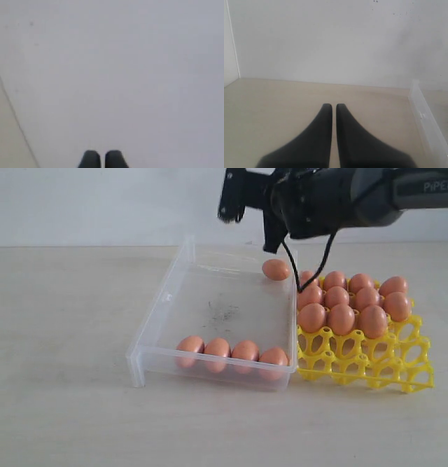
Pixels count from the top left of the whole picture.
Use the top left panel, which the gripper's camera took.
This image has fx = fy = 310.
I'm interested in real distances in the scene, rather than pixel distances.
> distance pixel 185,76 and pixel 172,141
7.2cm.
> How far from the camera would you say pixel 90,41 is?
29.1cm.
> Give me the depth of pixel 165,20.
25.9cm.
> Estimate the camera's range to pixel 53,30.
30.0cm.
